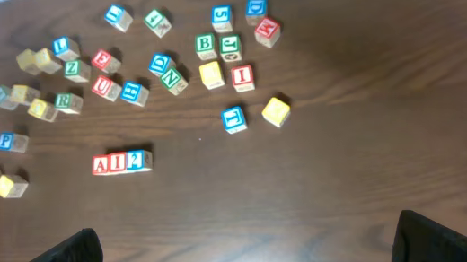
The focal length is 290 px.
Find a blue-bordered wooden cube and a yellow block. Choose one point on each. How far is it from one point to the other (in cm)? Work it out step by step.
Blue-bordered wooden cube: pixel (232, 116), depth ≈ 43.8 cm
Yellow block: pixel (38, 107), depth ≈ 50.8 cm
Difference across the image ≈ 34.3 cm
Depth difference = 50.8 - 43.8 = 7.0 cm
Total distance = √(difference across the image² + depth difference²) = √(34.3² + 7.0²) = 35.0 cm
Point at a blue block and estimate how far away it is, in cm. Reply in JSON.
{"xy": [5, 137], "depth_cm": 50.8}
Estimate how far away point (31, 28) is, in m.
0.583
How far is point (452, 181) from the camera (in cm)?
39.4
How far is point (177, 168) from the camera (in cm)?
47.1
